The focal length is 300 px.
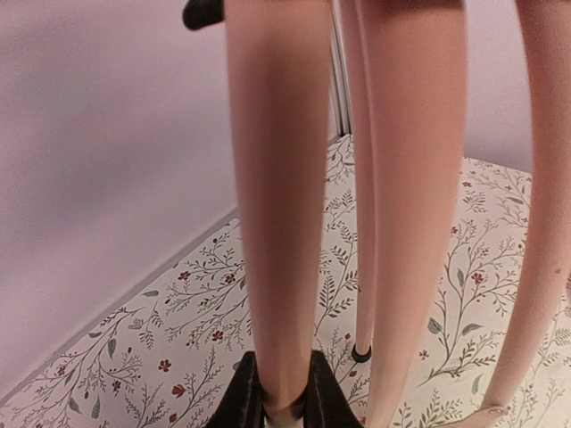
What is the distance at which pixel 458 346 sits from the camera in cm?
25.4

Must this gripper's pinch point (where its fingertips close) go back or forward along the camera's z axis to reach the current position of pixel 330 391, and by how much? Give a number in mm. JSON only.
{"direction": "back", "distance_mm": 29}

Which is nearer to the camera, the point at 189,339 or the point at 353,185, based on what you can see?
the point at 189,339

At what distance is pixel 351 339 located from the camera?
29.5 cm

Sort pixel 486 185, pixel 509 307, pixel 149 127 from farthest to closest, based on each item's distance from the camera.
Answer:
pixel 486 185, pixel 149 127, pixel 509 307

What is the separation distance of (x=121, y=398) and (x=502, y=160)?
0.75 m

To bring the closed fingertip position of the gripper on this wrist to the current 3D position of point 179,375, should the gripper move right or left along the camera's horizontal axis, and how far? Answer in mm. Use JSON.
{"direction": "left", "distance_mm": 115}

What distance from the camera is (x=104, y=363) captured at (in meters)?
0.31

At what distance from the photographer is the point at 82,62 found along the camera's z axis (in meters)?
0.30

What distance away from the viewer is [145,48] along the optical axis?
14.15 inches

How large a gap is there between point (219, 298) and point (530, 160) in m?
0.61

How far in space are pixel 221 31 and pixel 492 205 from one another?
52.0 centimetres

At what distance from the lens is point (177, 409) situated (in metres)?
0.26

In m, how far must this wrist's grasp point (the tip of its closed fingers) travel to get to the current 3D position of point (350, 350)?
0.22

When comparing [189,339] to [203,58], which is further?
[203,58]

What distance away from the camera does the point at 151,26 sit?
352mm

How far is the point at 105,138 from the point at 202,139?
16.0cm

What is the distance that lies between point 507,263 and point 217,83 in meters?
0.51

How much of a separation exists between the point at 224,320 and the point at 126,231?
0.671 ft

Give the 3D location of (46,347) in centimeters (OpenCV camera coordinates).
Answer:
(-36.2, 21.0, 33.6)

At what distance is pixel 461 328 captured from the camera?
10.53 inches

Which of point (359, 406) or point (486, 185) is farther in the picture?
point (486, 185)

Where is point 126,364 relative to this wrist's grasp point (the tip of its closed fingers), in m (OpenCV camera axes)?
(-0.195, 0.140, 0.217)

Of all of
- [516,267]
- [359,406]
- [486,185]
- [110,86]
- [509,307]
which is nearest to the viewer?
[359,406]

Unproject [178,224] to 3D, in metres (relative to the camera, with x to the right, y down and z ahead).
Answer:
(-0.171, 0.023, 0.482)

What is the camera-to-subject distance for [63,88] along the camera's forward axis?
0.29m

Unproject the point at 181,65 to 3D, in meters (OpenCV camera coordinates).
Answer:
(-0.153, -0.219, 0.409)
